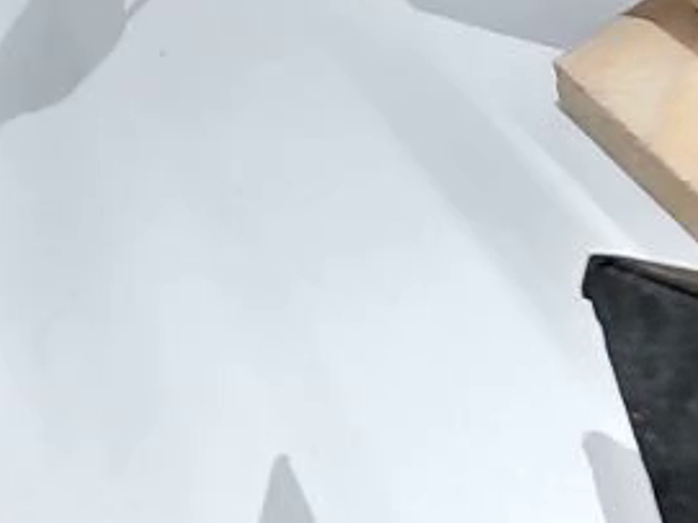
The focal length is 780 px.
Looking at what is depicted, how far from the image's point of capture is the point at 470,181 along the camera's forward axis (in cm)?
24.6

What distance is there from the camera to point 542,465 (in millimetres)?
200

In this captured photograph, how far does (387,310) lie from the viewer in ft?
0.776

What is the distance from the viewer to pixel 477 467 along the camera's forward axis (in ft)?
0.674

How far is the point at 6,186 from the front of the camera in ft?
1.107

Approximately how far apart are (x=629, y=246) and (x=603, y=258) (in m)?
0.124

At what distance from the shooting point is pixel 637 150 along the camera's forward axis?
0.723ft

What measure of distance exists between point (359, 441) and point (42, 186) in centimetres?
19.2

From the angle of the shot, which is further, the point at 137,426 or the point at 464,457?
the point at 137,426

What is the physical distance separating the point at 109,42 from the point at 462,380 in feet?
0.810

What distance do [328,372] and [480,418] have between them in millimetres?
47

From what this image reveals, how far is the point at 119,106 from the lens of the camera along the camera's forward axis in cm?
33.4

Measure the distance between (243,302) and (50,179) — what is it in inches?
5.10

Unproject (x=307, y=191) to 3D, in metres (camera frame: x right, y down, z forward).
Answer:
(-0.014, -0.024, 0.269)

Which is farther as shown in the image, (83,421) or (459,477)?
(83,421)

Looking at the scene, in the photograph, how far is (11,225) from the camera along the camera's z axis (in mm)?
322

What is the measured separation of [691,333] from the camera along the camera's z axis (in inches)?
3.26

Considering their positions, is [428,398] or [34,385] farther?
[34,385]

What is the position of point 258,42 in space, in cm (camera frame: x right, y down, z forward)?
(-3.7, -9.1, 31.9)

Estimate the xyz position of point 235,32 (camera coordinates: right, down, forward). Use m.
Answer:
(-0.049, -0.099, 0.328)

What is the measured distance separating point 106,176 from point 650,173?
0.204 metres
